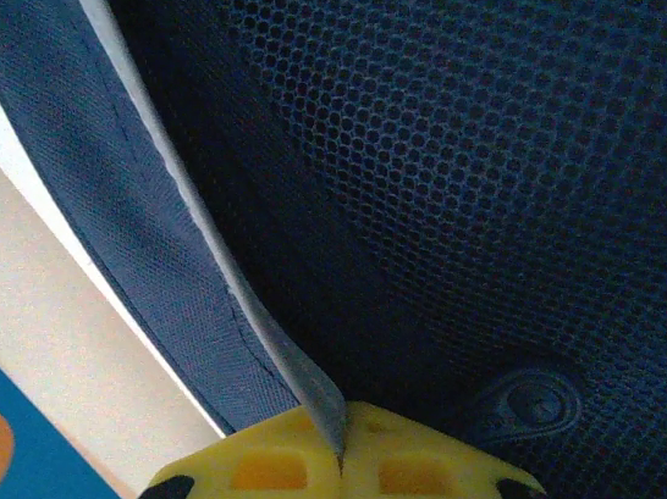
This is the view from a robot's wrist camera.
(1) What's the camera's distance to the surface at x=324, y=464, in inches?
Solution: 2.7 inches.
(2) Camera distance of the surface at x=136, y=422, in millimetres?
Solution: 662 millimetres.
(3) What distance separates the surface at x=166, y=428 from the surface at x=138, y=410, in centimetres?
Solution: 5.0 centimetres.
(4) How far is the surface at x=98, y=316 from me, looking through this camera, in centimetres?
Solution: 65.9 centimetres.
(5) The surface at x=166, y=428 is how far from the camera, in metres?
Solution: 0.685 metres.
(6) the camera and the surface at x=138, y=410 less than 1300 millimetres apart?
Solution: Yes.
